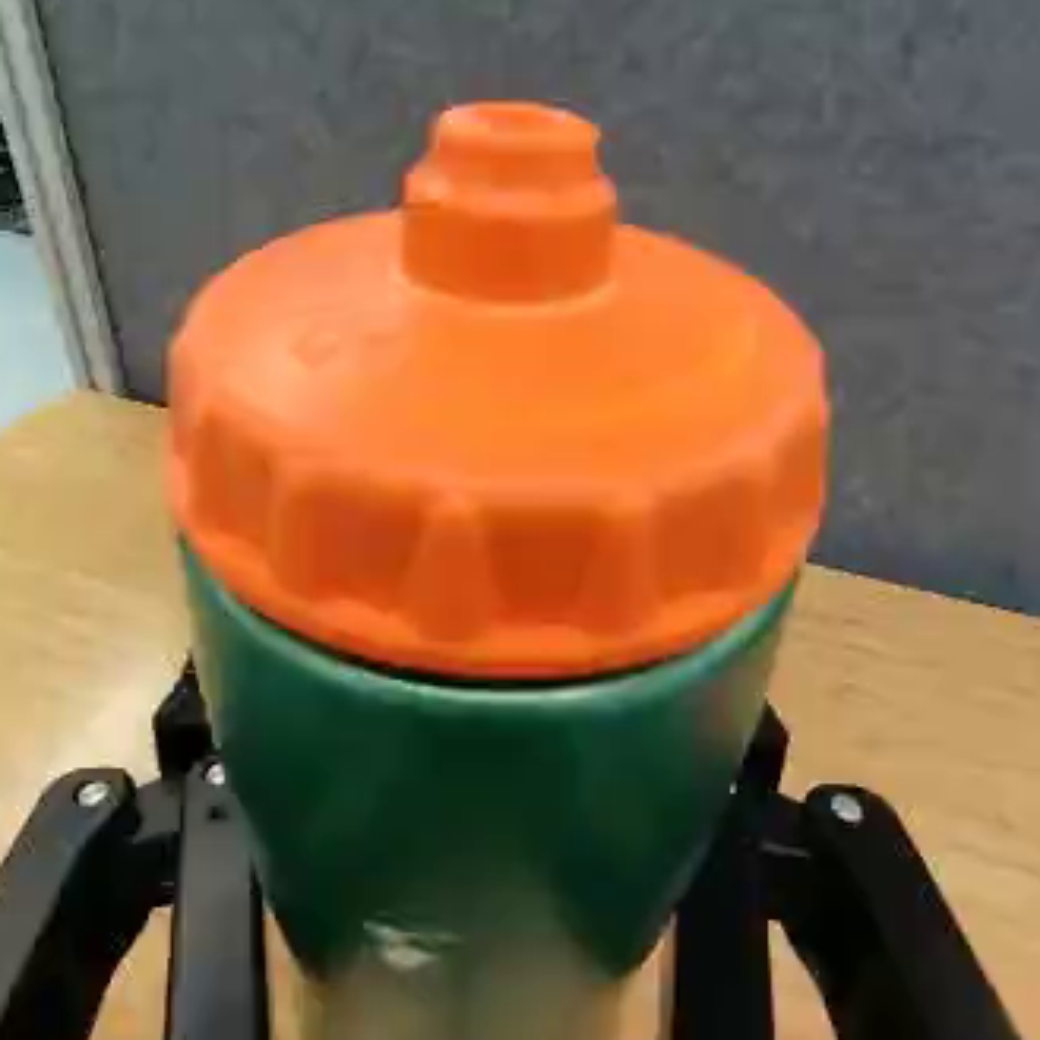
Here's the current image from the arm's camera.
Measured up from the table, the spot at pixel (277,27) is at 0.311 m.
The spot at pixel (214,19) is 0.313 m above the table.
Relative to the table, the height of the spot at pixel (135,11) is 0.315 m.
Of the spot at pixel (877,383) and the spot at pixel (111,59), the spot at pixel (877,383) is lower.
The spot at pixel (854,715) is 0.000 m above the table.
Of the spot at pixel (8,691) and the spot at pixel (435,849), the spot at pixel (8,691) is lower.
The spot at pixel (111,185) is 0.192 m above the table.
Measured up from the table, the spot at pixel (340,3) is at 0.327 m.
